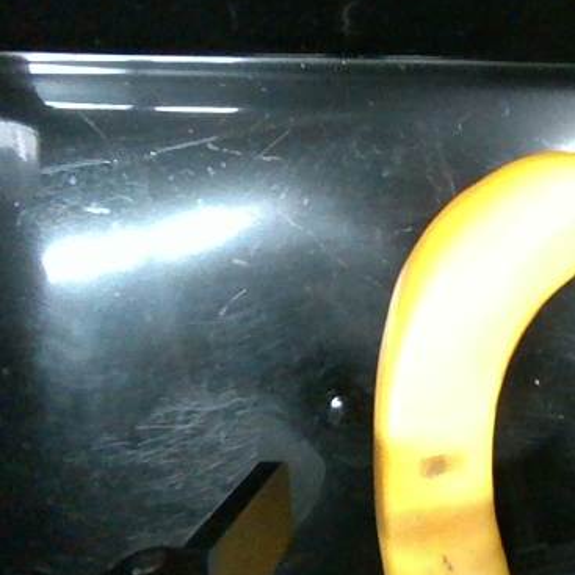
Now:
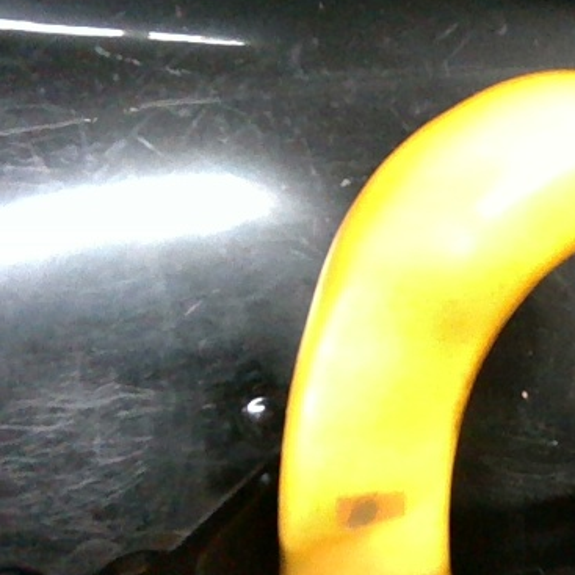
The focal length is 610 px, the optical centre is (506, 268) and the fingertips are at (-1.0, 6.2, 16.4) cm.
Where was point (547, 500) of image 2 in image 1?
[557, 459]
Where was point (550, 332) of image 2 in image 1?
[554, 335]
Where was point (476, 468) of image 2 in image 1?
[504, 438]
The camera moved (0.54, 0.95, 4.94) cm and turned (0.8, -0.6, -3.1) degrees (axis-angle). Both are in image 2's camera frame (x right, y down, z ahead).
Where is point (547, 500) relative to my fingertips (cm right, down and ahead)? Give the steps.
Match in image 1: (557, 459)
Lens distortion: small
Without the rotation = (557, 459) rotated by (-0.8, 0.6, 3.1) degrees = (553, 471)
Parallax in y = 471 - 500 = -29 px
Pixels from centre = 471 - 268 = 203 px
Depth = (focal length * move down - pixels from centre * move ahead) / parallax = (610 * 0.95 - 203 * 4.94) / (-29) = (579.5 - 1002.82) / (-29) = -423.32 / (-29) = 14.6 cm
Right of the camera = (x - centre x) * depth / focal length = (547 - 506) * 14.6 / 610 = 1.0 cm
Down from the camera = (y - centre y) * depth / focal length = (500 - 268) * 14.6 / 610 = 5.6 cm
Offset = (right, down, depth) - fingertips = (1.0, 5.6, 14.6) - (-1.0, 6.2, 16.4) = (2.0, -0.6, -1.8) cm
Between the fingers? maybe
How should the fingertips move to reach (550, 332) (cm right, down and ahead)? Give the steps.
Match in image 1: (554, 335)
Lens distortion: small
Without the rotation = (554, 335) rotated by (-0.8, 0.6, 3.1) degrees = (557, 346)
Parallax in y = 346 - 332 = 14 px
Pixels from centre = 346 - 268 = 78 px
Depth = (focal length * move down - pixels from centre * move ahead) / parallax = (610 * 0.95 - 78 * 4.94) / 14 = (579.5 - 385.32) / 14 = 194.18 / 14 = 13.9 cm
Right of the camera = (x - centre x) * depth / focal length = (550 - 506) * 13.9 / 610 = 1.0 cm
Down from the camera = (y - centre y) * depth / focal length = (332 - 268) * 13.9 / 610 = 1.5 cm
Offset = (right, down, depth) - fingertips = (1.0, 1.5, 13.9) - (-1.0, 6.2, 16.4) = (2.0, -4.7, -2.5) cm
Between the fingers? no
